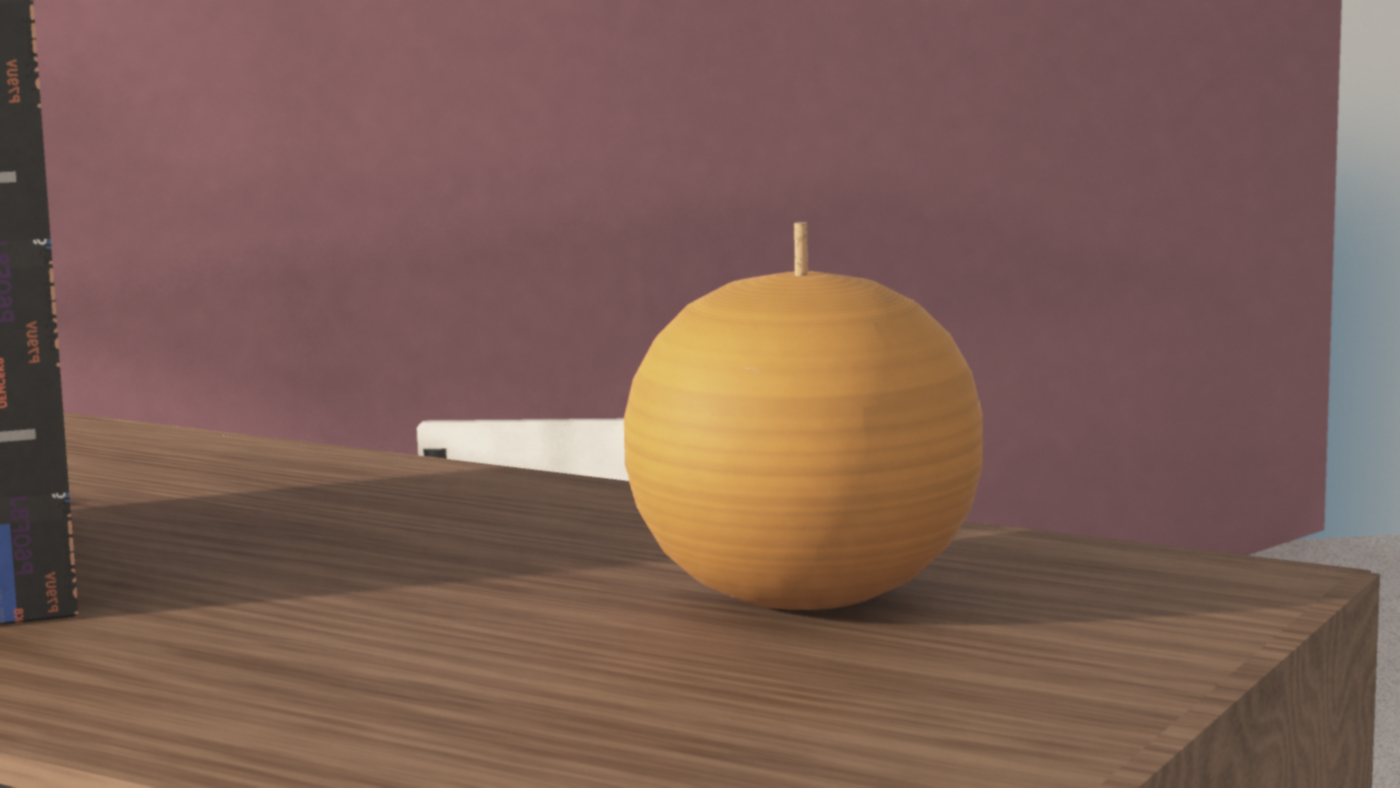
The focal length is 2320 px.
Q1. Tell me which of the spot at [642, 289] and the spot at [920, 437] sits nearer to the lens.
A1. spot at [920, 437]

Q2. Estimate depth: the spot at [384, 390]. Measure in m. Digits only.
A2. 3.62

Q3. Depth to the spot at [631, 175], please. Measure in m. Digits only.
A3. 3.90

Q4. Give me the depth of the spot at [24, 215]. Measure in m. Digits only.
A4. 0.44

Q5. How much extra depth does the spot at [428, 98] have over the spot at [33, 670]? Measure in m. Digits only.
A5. 3.17

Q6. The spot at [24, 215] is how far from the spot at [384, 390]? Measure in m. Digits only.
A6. 3.19

